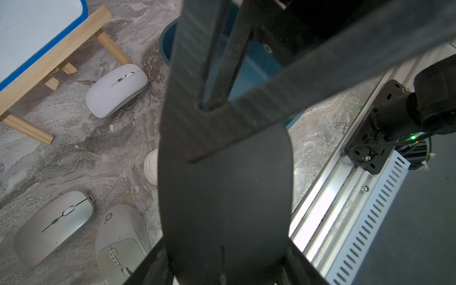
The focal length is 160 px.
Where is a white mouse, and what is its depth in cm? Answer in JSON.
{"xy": [117, 87], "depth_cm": 26.7}
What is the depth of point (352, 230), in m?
0.274
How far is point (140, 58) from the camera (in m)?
0.309
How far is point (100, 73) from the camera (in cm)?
29.8
